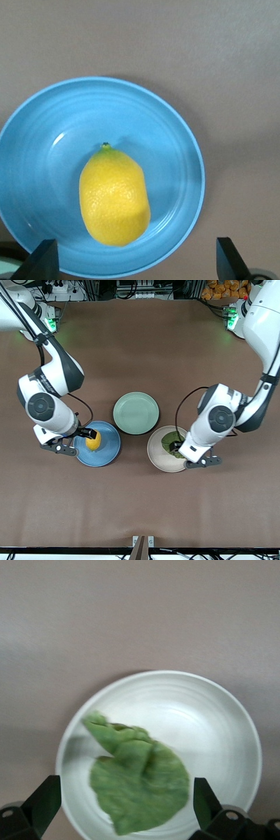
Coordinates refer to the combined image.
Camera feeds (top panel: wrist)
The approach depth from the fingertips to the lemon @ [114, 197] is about 5 centimeters.
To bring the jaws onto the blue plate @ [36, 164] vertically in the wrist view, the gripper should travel 3 centimeters up.
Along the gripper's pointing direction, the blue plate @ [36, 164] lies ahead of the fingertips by 9 centimeters.
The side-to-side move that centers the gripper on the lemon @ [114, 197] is 2 centimeters to the left.
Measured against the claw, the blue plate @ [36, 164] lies left.
